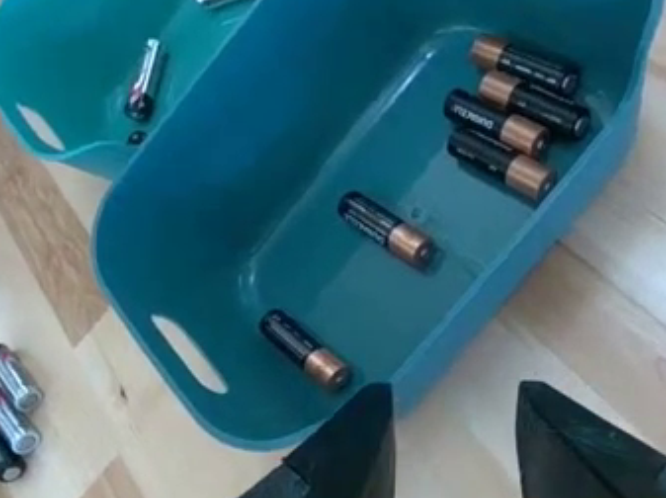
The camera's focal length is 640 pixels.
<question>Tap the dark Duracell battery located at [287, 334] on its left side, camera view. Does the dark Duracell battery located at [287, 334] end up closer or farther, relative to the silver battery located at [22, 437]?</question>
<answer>farther</answer>
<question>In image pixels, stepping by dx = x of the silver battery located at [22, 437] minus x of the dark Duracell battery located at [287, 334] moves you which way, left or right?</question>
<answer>left</answer>
